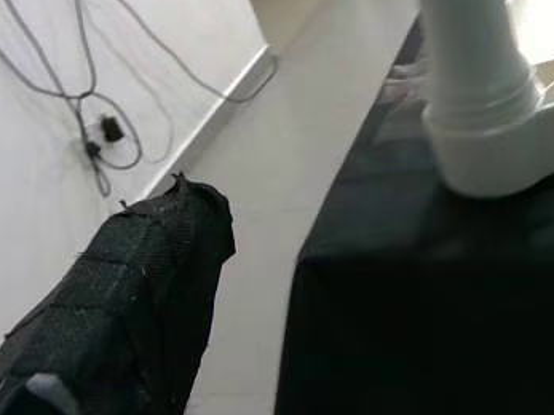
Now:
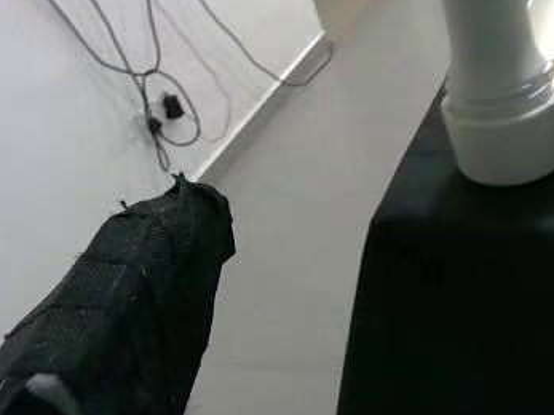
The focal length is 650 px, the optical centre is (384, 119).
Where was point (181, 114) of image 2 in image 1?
[120, 136]
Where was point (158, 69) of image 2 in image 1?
[94, 91]
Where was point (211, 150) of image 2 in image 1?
[154, 172]
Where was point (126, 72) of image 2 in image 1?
[60, 96]
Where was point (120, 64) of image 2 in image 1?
[53, 88]
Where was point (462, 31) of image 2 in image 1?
moved
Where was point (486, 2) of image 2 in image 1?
moved
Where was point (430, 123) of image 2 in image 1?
[360, 143]
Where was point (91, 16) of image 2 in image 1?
[19, 39]
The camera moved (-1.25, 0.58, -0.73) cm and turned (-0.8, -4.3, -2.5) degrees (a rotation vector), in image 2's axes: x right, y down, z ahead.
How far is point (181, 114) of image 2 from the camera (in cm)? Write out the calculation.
In image 1: (120, 136)
Lens distortion: small
Without the rotation = (120, 136) rotated by (0.8, 4.3, 2.5) degrees = (175, 116)
Parallax in x = 175 - 181 = -6 px, too small to triangulate
Depth ≈ 154.2 cm
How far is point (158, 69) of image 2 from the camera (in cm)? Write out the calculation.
In image 1: (94, 91)
Lens distortion: small
Without the rotation = (94, 91) rotated by (0.8, 4.3, 2.5) degrees = (152, 72)
Parallax in x = 152 - 158 = -6 px, too small to triangulate
Depth ≈ 150.7 cm
